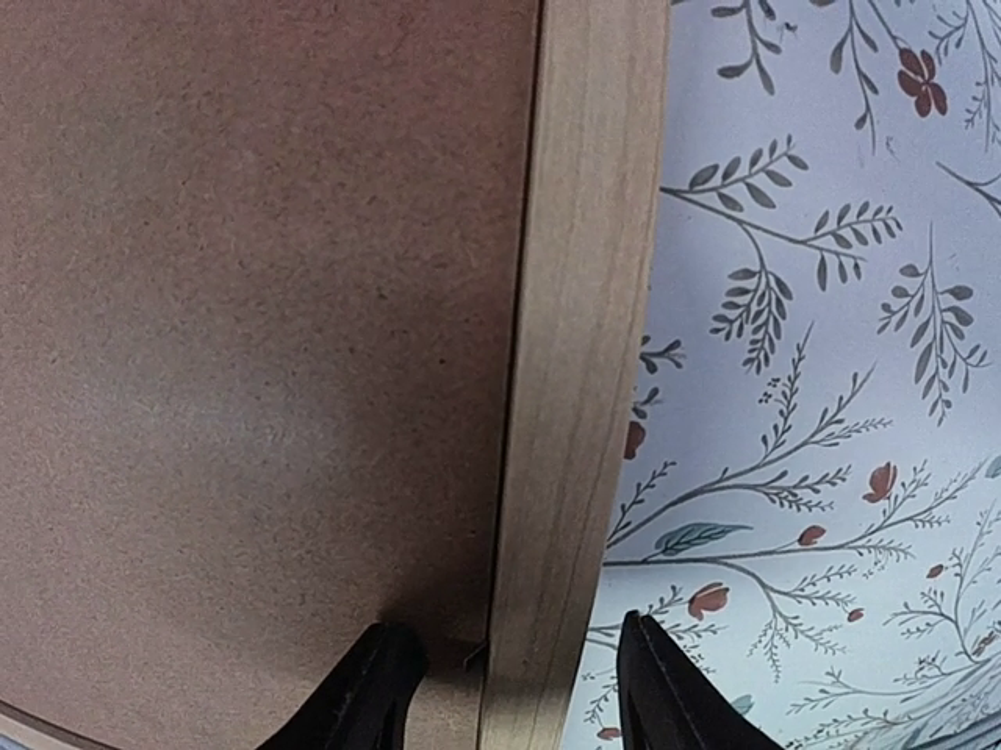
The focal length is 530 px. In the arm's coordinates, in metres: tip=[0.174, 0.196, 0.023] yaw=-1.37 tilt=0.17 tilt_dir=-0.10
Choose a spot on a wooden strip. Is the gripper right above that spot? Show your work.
Wooden strip: at (602, 53)
Where the gripper would land: (510, 645)
Gap right in the picture: about 0.015 m
Gap up in the picture: about 0.100 m
Picture right, in the arm's axes = (cos(yaw), sin(yaw)) = (cos(-1.37), sin(-1.37)) = (0.199, -0.980)
Picture up, in the arm's axes = (-sin(yaw), cos(yaw)) = (0.980, 0.199)
Move = gap right * picture right + gap up * picture up = 0.015 * (0.199, -0.980) + 0.100 * (0.980, 0.199) = (0.101, 0.005) m
Target = tip + move = (0.174, 0.196) + (0.101, 0.005) = (0.275, 0.201) m
Distance to move = sqrt(0.101^2 + 0.005^2) = 0.101 m
Lined up (within 0.02 m)? 0.101 >= 0.02, so no
